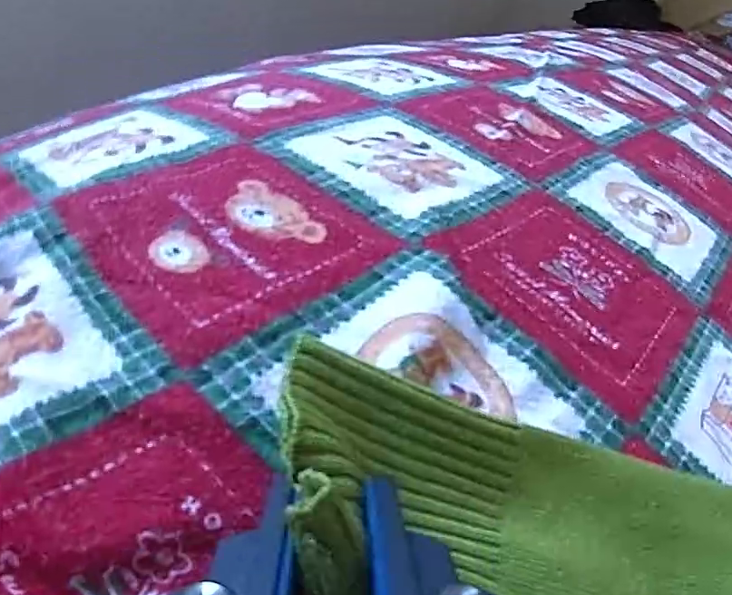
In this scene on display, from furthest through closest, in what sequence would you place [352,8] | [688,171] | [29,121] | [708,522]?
[352,8] → [29,121] → [688,171] → [708,522]

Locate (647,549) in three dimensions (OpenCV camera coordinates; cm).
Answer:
(7.5, 6.4, 12.2)

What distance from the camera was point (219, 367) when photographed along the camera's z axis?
5.60 inches

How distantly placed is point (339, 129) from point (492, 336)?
13.7 centimetres

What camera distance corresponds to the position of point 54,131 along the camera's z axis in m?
0.246

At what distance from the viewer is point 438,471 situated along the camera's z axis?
0.130 m

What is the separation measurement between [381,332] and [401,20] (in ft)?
4.587

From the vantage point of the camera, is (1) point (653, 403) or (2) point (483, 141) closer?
(1) point (653, 403)

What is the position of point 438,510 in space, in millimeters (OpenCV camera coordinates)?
(18, 50, 124)

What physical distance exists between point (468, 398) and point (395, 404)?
0.029m

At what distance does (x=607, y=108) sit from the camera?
371mm

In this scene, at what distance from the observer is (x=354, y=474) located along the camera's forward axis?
0.368ft

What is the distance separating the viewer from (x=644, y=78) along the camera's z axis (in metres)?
0.496

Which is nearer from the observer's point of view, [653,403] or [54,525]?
[54,525]

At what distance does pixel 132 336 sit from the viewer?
0.474 ft

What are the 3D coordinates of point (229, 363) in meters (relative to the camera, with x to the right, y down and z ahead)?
(-0.036, 0.017, 0.144)

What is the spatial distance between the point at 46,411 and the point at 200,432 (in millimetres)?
41

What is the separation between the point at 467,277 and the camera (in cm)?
19.1

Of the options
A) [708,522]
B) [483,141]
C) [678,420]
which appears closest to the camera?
[708,522]

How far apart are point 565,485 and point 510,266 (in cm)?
9.2

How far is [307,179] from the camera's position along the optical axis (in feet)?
0.720

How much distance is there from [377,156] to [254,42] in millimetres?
1030

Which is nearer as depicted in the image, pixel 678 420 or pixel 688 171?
pixel 678 420
